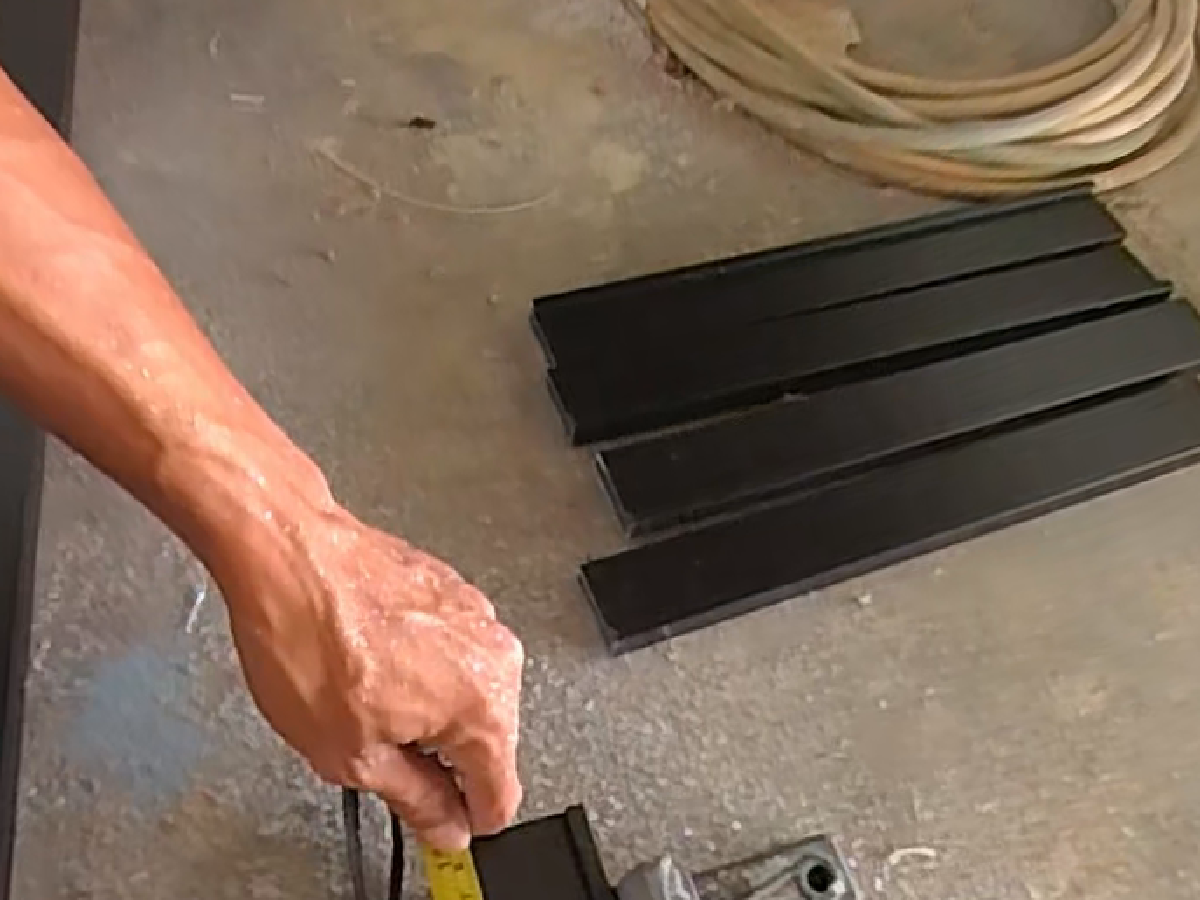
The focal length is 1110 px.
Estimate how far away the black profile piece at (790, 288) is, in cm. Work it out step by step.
Opposite edges: (536, 336), (1104, 209)
Actual span ≈ 35.7 cm
Span in the image = sqrt((1104 - 536)^2 + (336 - 209)^2) = 582 px
Depth = focal length * actual span / span in the image = 1110 * 35.7 / 582 = 68.1 cm
